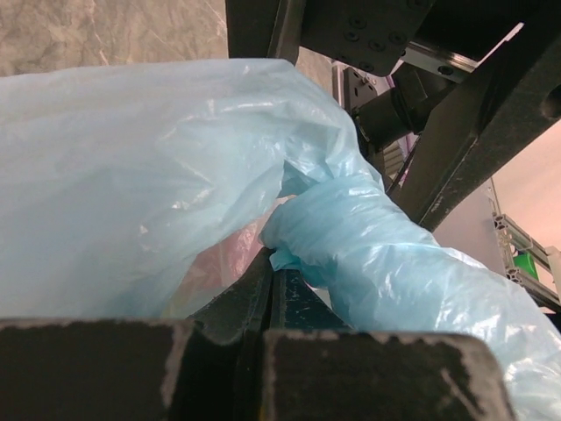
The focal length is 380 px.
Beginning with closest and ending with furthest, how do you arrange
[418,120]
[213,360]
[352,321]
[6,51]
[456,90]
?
[213,360]
[352,321]
[456,90]
[6,51]
[418,120]

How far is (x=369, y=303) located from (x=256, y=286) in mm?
30

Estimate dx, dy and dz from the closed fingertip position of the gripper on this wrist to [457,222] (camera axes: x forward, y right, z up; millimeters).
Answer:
(503, 311, -2)

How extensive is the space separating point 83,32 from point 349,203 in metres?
0.276

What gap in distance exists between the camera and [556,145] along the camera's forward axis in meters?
1.385

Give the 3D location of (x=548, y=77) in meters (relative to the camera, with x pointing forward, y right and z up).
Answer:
(0.086, 0.063, 0.031)

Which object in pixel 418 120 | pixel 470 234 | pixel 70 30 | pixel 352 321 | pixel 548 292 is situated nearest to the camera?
pixel 352 321

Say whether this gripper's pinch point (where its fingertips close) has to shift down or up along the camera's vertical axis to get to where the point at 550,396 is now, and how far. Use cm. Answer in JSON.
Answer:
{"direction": "down", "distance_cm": 2.2}

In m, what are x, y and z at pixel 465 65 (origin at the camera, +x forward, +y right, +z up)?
(0.135, 0.067, 0.053)

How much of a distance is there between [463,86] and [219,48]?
0.312 metres

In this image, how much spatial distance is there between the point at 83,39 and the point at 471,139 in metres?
0.287

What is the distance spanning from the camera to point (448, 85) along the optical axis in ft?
1.321

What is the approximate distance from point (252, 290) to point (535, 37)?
9.3 centimetres

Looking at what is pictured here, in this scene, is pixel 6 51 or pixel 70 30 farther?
pixel 70 30

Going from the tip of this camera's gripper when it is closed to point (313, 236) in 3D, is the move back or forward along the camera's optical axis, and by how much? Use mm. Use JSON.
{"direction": "back", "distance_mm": 44}

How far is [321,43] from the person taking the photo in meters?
0.145

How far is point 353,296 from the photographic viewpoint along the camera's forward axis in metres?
0.094

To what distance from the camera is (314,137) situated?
106mm

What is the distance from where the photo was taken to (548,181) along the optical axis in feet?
5.081

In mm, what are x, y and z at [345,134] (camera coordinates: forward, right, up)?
(108, 19, 22)

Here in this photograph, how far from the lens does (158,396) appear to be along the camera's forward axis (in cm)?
3.1

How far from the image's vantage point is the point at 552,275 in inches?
36.10

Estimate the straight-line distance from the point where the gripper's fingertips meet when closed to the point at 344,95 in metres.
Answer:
0.418

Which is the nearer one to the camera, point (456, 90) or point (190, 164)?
point (190, 164)

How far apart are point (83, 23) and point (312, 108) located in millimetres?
265

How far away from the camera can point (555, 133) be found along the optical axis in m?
1.332

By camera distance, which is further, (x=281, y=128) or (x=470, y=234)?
(x=470, y=234)
